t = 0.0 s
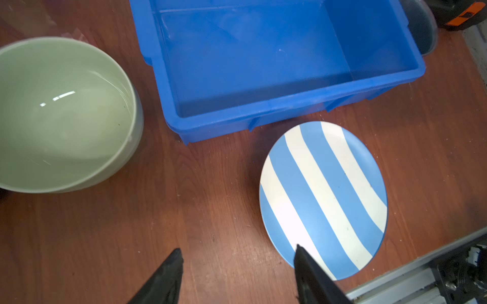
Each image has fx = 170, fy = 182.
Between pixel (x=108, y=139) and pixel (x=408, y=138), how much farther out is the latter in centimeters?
11.0
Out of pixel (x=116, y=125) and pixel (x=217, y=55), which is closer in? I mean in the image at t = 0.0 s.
pixel (x=116, y=125)
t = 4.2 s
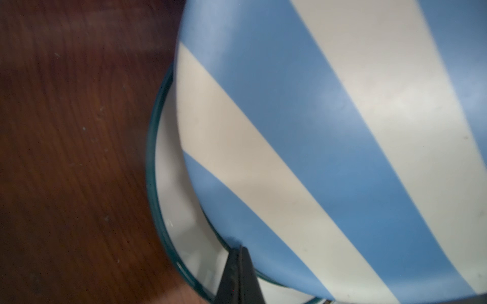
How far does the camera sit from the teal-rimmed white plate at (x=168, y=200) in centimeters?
9.4
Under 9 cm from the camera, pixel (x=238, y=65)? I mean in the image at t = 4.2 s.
yep
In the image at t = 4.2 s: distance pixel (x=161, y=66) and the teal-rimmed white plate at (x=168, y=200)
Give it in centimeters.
7.7
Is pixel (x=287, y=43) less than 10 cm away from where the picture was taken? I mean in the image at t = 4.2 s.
yep
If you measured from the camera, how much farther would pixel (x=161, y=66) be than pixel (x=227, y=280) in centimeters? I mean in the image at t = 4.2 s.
3.8
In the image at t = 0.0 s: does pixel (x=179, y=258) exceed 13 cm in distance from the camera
nope
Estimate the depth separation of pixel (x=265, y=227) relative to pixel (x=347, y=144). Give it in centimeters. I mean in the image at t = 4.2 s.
2.3
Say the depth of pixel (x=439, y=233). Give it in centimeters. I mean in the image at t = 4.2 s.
8.3
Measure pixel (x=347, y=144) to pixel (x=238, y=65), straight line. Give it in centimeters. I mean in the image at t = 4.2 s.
5.1
